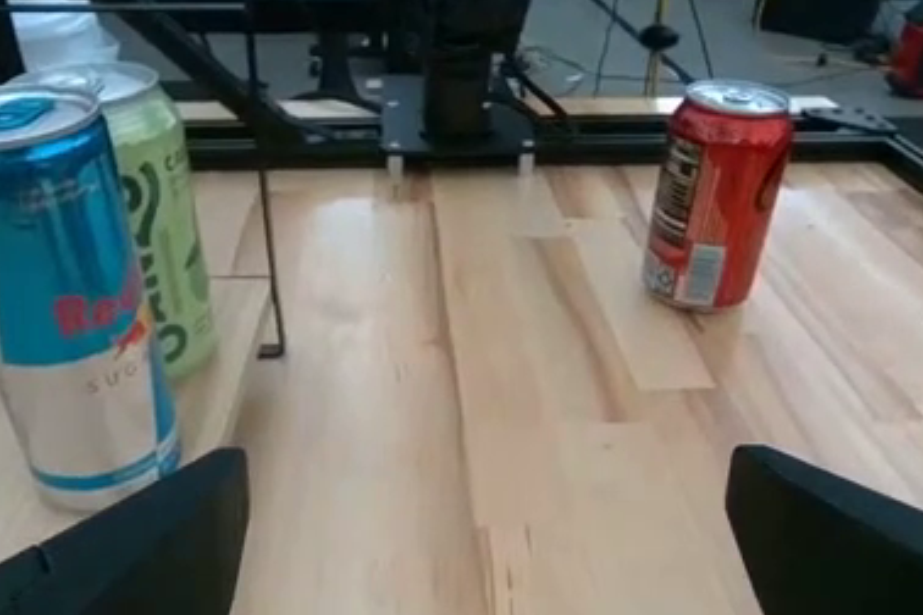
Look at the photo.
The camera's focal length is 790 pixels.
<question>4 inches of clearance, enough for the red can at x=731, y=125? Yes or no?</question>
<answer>Yes.</answer>
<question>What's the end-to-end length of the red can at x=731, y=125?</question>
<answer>Roughly 5.0 inches.</answer>
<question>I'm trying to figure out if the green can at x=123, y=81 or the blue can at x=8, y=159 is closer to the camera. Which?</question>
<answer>The blue can.</answer>
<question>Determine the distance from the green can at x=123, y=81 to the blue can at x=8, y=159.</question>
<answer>Roughly 3.6 inches.</answer>
